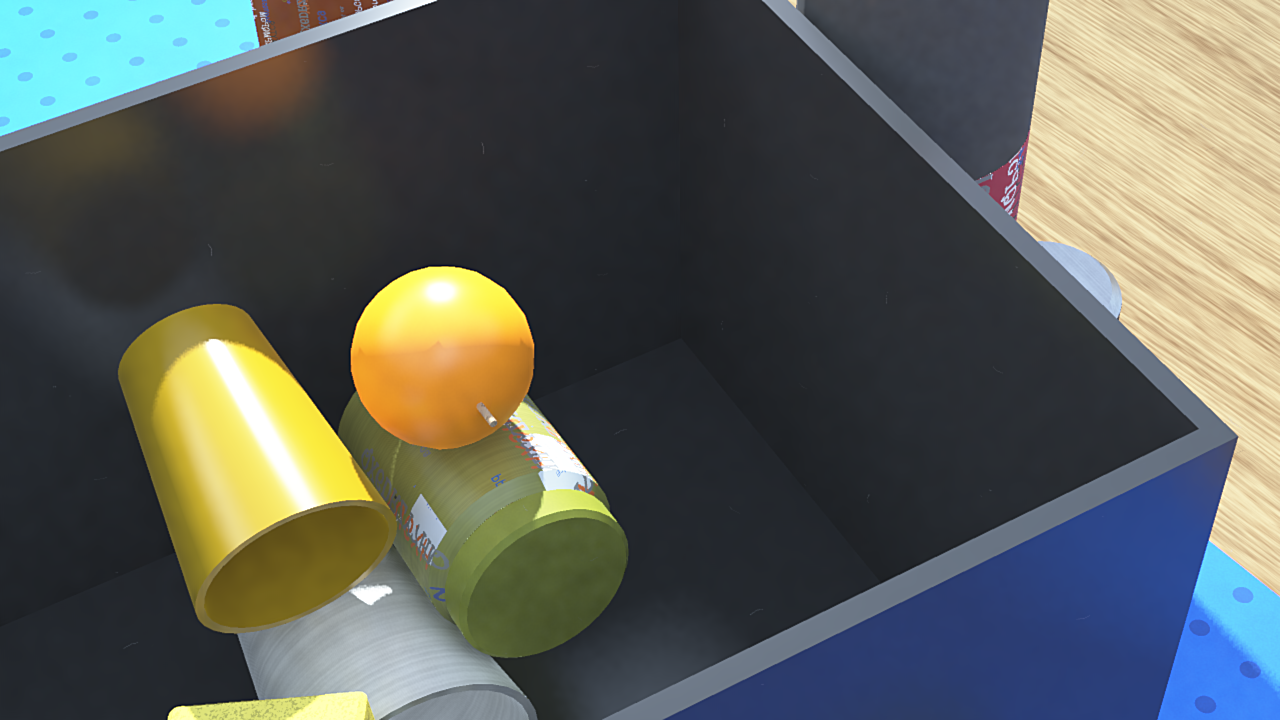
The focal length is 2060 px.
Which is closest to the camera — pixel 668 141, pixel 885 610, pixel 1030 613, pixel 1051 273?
pixel 885 610

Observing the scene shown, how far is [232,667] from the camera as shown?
0.782 metres

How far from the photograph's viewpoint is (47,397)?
734 mm

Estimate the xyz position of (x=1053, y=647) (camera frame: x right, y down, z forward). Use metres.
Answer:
(0.118, 0.082, 0.591)

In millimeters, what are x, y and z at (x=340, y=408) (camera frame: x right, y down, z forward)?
(-118, 19, 815)

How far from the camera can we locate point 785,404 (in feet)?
2.692

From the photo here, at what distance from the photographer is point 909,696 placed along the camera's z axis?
0.564m

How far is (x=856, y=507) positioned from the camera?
79.6cm

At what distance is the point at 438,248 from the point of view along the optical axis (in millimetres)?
786

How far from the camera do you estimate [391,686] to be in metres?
0.671

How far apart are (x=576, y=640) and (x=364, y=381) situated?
169 mm

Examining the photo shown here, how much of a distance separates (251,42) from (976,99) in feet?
1.547

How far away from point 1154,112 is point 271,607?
5.890 ft

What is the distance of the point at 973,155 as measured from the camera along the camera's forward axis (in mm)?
726

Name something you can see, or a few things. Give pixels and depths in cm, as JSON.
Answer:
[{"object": "cup", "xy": [248, 473], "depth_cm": 65.1}]

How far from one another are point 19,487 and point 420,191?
18.3 centimetres

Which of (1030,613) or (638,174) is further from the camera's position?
(638,174)

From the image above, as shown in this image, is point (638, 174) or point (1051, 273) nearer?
point (1051, 273)
